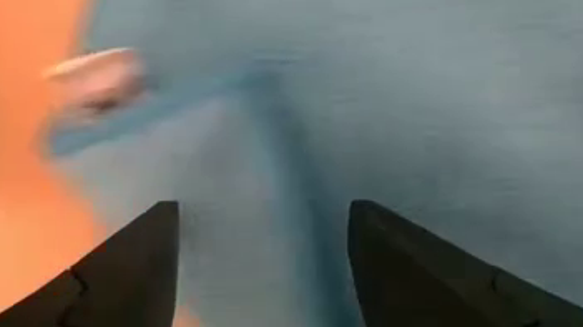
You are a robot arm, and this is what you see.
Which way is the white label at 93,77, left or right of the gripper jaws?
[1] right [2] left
2
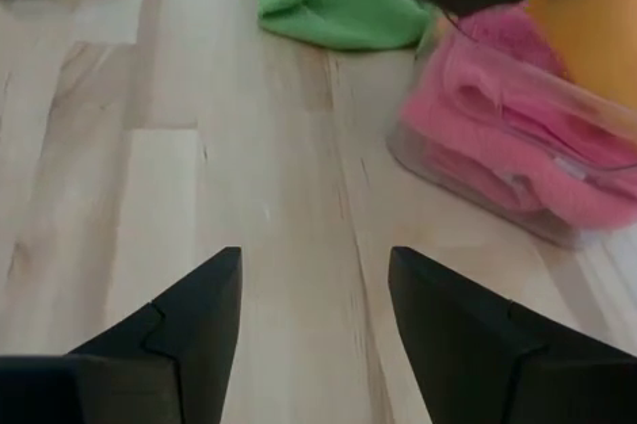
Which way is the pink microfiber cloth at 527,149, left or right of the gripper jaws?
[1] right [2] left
1
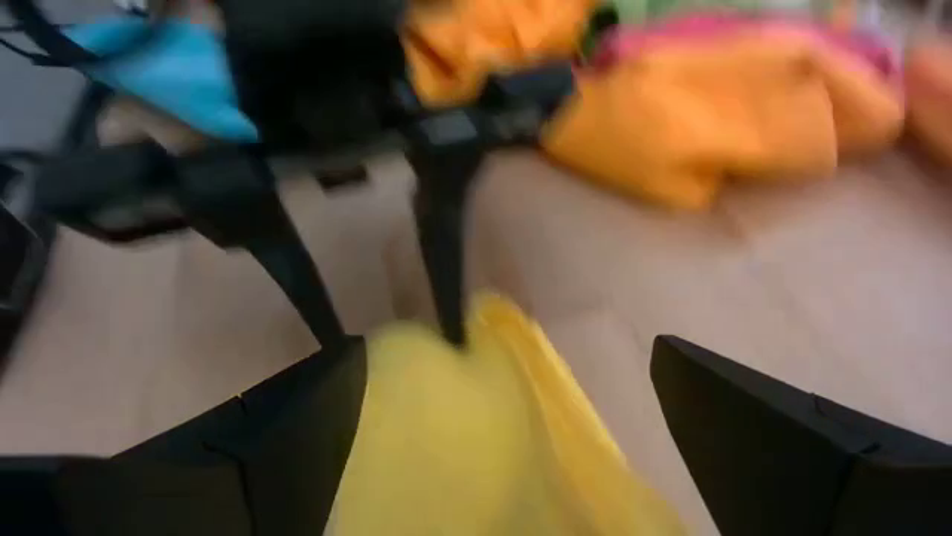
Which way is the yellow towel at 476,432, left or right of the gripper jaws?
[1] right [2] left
2
